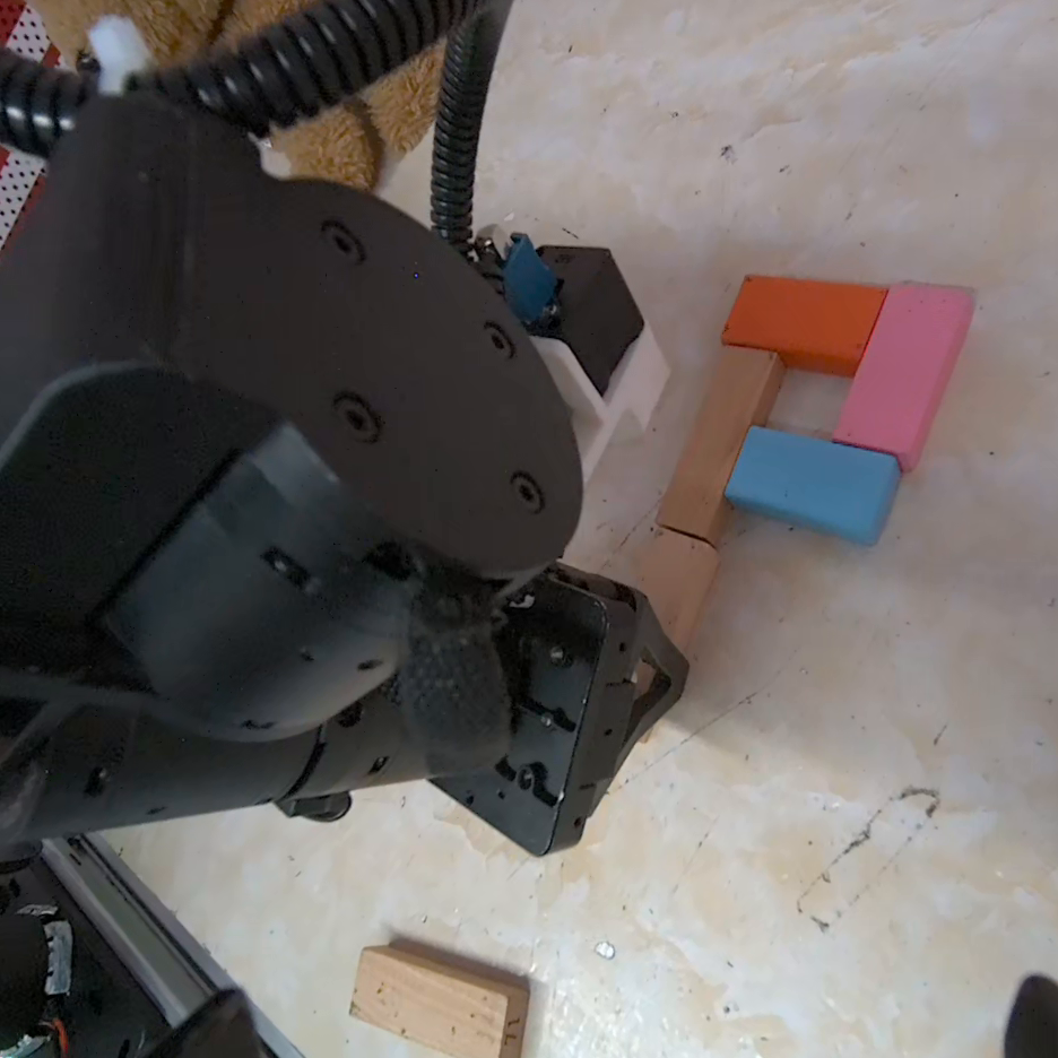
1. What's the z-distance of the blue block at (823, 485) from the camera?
around 27.5 centimetres
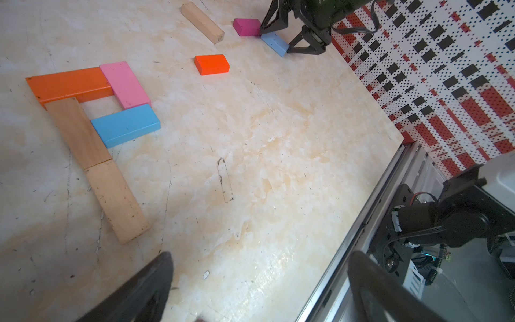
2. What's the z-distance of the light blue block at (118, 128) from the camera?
around 19.4 centimetres
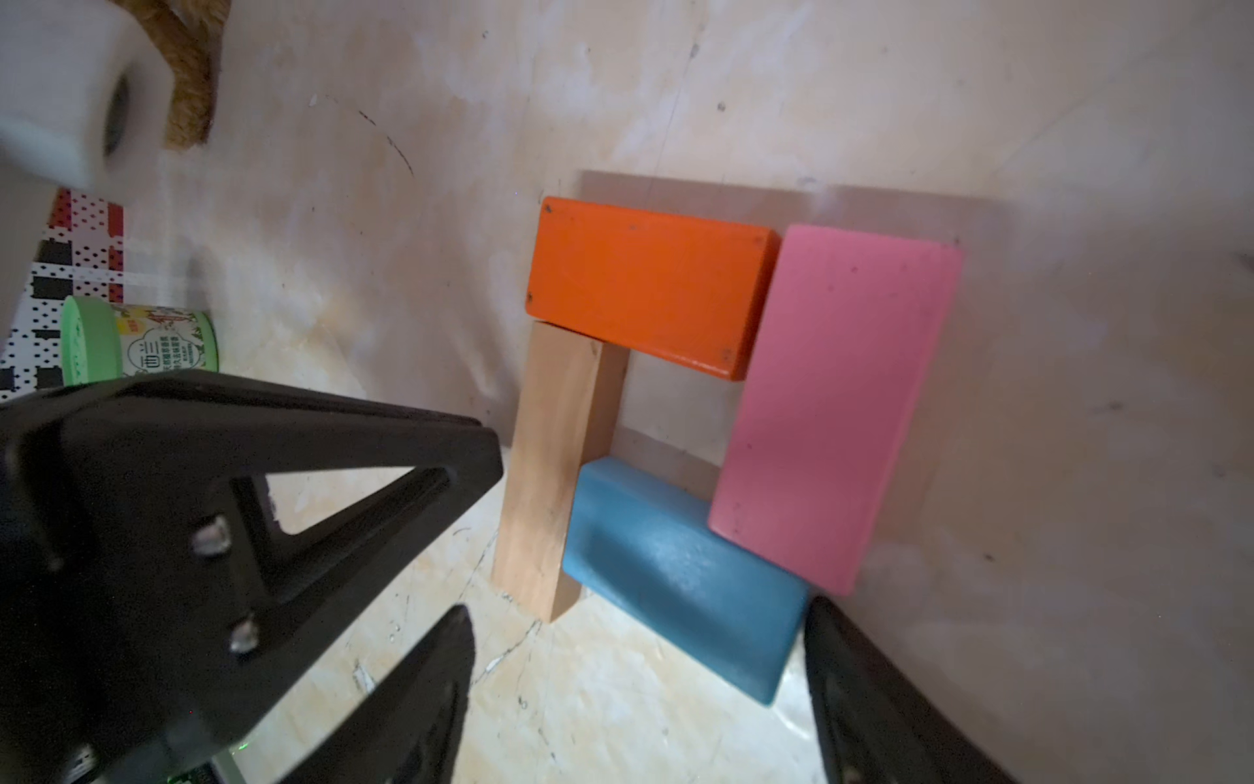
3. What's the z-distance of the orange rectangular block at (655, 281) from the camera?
around 9.7 centimetres
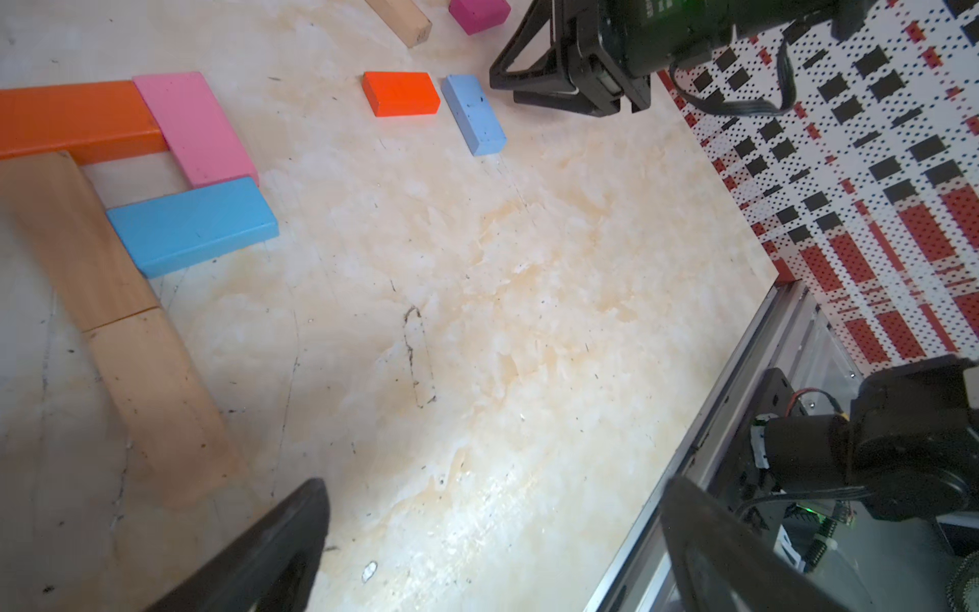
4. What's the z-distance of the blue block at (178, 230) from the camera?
around 15.8 centimetres
